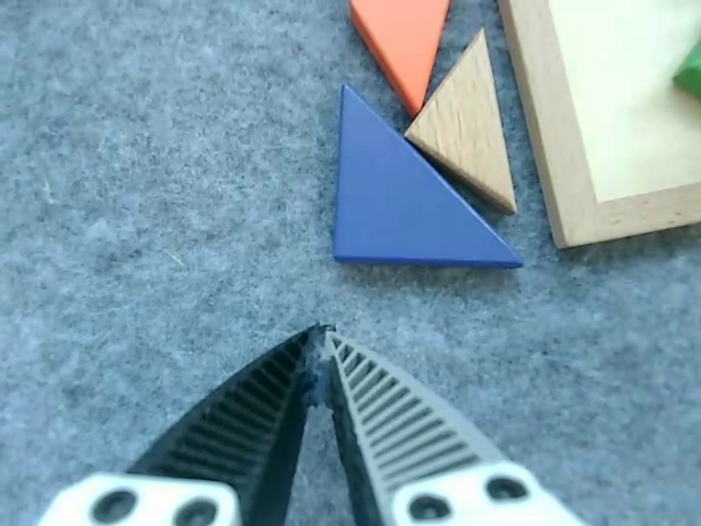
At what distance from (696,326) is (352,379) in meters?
0.088

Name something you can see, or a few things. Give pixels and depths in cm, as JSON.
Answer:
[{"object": "dark blue triangle", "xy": [400, 202], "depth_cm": 12.0}, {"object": "bare wooden triangle", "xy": [466, 125], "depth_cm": 12.0}]

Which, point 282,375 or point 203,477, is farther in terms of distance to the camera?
point 282,375

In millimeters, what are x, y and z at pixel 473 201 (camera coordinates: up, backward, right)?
(15, -127, 32)

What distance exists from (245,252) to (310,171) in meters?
0.028

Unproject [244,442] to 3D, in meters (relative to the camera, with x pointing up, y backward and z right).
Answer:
(-0.032, -0.087, -0.018)

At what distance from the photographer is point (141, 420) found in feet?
0.442

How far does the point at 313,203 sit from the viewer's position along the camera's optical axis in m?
0.132

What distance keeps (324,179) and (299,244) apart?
0.062 ft

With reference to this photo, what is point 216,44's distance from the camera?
0.446 ft

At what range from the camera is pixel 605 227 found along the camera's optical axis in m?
0.117

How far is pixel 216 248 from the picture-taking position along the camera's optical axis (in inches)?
5.28

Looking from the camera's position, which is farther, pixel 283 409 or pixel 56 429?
pixel 56 429

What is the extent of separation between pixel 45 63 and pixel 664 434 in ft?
0.632

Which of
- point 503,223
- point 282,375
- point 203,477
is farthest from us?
point 503,223

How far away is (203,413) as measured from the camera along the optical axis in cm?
9.2

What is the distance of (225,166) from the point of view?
135 mm

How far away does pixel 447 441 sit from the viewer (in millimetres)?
84
